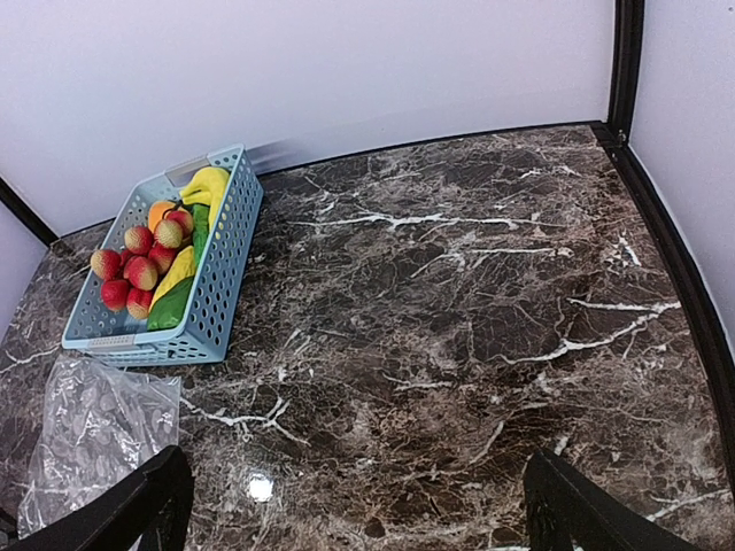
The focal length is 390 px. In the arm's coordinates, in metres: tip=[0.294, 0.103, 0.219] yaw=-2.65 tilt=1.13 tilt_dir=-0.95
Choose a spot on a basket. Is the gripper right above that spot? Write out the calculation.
Basket: pixel (223, 264)
Going straight down, the gripper lands at: (436, 515)
Offset right in the picture: about -0.200 m
Offset up in the picture: about 0.252 m
Picture right, in the arm's axes = (cos(yaw), sin(yaw)) = (cos(-2.65), sin(-2.65)) = (-0.882, -0.472)
Picture up, in the arm's axes = (-sin(yaw), cos(yaw)) = (0.472, -0.882)
Move = offset right * picture right + offset up * picture up = -0.200 * (-0.882, -0.472) + 0.252 * (0.472, -0.882) = (0.295, -0.128) m
New position = tip + move = (0.294, 0.103) + (0.295, -0.128) = (0.589, -0.025) m
Distance to move = sqrt(0.295^2 + (-0.128)^2) = 0.322 m
Lined up (within 0.02 m)? 0.322 >= 0.02, so no
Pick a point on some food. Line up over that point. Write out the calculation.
Food: pixel (154, 258)
Going straight down, the gripper lands at: (436, 515)
Offset right in the picture: about -0.292 m
Offset up in the picture: about 0.266 m
Picture right, in the arm's axes = (cos(yaw), sin(yaw)) = (cos(-2.65), sin(-2.65)) = (-0.882, -0.472)
Picture up, in the arm's axes = (-sin(yaw), cos(yaw)) = (0.472, -0.882)
Move = offset right * picture right + offset up * picture up = -0.292 * (-0.882, -0.472) + 0.266 * (0.472, -0.882) = (0.383, -0.097) m
New position = tip + move = (0.294, 0.103) + (0.383, -0.097) = (0.677, 0.006) m
Distance to move = sqrt(0.383^2 + (-0.097)^2) = 0.395 m
Already lined up (within 0.02 m)? 0.395 >= 0.02, so no
